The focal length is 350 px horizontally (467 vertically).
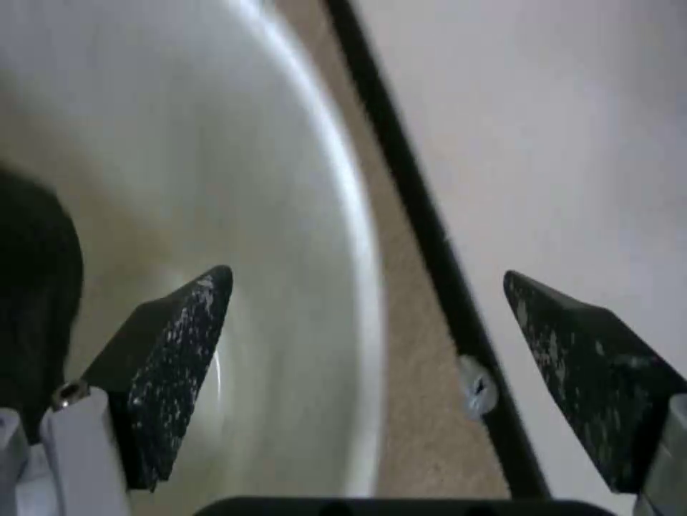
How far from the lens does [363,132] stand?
0.48m

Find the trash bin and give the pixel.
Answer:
(314, 237)

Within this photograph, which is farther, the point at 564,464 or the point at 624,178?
the point at 564,464

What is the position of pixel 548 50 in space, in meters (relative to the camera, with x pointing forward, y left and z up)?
(0.290, -0.170, 0.131)

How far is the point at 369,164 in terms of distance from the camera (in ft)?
1.57

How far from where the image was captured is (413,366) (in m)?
0.43

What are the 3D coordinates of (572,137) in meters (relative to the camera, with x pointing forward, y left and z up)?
(0.289, -0.189, 0.076)

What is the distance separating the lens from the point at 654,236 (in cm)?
25.5

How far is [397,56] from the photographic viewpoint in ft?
1.49

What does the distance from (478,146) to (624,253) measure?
156mm

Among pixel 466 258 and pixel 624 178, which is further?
pixel 466 258

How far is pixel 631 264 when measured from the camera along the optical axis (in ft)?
0.89

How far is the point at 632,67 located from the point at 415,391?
31.2cm

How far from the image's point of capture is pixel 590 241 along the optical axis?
0.30 meters

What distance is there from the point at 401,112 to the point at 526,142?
183 mm

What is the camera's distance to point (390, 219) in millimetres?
470

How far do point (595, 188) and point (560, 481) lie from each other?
25.2cm
